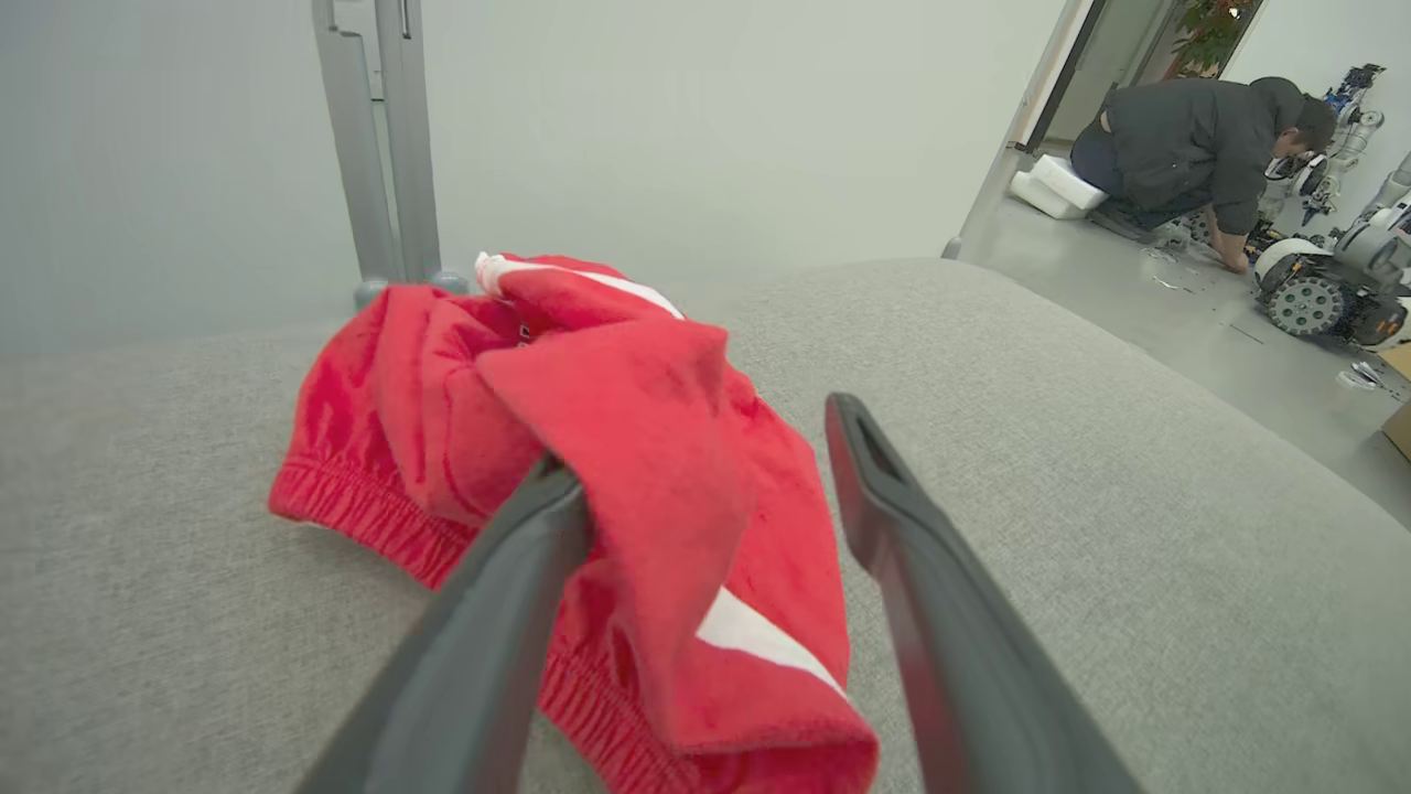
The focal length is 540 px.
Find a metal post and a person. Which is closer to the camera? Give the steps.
Metal post: pixel (410, 145), depth ≈ 49.9 cm
Person: pixel (1193, 133), depth ≈ 207.8 cm
Depths: 49.9 < 207.8
Closer to the camera: metal post
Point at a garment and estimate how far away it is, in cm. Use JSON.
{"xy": [442, 398], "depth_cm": 12.4}
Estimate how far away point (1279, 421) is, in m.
1.384
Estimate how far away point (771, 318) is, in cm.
37.5
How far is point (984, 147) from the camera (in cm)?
95.1
